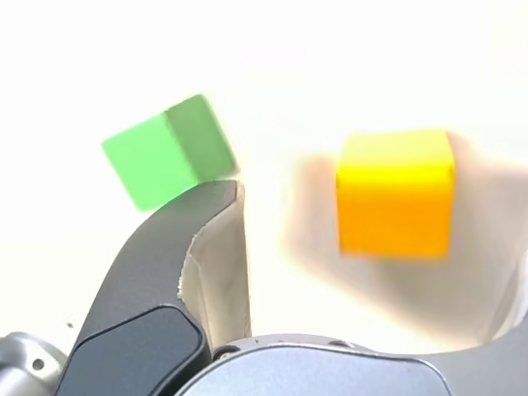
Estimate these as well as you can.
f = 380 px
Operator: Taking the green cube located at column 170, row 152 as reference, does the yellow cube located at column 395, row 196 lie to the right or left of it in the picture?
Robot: Right
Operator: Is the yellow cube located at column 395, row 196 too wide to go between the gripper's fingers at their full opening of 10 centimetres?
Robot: No
